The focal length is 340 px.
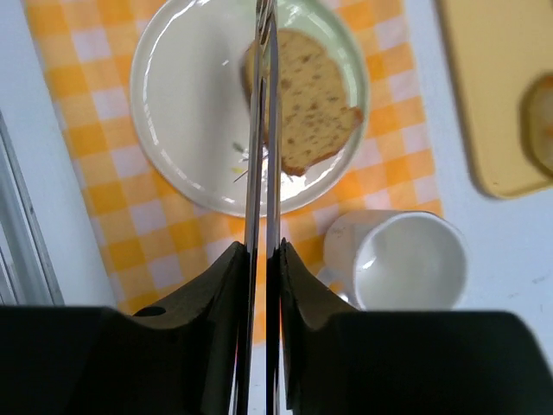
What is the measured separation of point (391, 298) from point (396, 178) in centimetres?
12.1

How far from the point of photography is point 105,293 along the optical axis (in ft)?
0.982

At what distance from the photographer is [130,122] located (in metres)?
0.290

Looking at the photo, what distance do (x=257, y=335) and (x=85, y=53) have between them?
0.952ft

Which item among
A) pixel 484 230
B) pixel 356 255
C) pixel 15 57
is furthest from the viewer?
pixel 484 230

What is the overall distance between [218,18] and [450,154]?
257mm

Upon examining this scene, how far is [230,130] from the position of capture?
0.302 m

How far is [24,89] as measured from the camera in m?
0.278

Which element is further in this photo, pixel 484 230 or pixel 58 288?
pixel 484 230

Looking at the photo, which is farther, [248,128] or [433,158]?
[433,158]

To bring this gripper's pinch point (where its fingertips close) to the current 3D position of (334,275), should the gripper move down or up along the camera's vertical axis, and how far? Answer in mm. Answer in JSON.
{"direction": "down", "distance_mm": 33}

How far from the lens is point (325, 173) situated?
314mm

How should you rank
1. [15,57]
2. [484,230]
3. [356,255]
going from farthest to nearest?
[484,230] → [15,57] → [356,255]

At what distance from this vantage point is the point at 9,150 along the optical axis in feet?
0.925

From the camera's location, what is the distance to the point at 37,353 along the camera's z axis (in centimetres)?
3.1

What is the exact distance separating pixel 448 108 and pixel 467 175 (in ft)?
0.230

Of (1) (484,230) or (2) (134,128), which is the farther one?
(1) (484,230)

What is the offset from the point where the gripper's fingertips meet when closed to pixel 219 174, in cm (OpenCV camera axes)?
(-4.5, -5.1, 15.2)

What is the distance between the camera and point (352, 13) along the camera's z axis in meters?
0.312

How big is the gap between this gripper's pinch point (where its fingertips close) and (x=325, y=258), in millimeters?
162

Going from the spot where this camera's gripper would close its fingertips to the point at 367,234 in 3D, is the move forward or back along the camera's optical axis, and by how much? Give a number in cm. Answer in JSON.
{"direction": "forward", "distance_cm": 6.8}

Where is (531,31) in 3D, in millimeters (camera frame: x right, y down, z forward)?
(259, -184, 340)

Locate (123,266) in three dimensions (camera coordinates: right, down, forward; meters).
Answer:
(-0.135, 0.048, 0.298)

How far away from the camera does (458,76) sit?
33.1cm

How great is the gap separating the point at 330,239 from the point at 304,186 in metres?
0.056

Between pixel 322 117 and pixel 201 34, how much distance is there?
0.129 metres

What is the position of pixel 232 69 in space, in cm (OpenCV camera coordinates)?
(-4.0, -12.7, 29.9)
